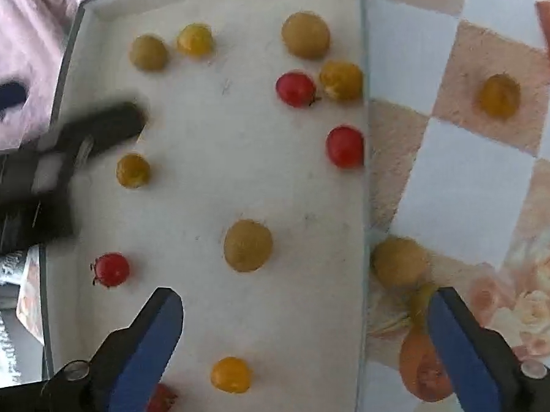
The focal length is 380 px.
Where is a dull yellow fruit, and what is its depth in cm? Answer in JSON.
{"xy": [304, 30], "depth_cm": 18.8}
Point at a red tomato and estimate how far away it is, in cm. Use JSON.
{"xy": [345, 143], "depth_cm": 17.9}
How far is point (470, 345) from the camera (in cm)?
8.1
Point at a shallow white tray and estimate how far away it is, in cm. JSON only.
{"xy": [229, 154], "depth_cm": 21.0}
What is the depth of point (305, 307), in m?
0.191
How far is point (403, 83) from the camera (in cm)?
19.6
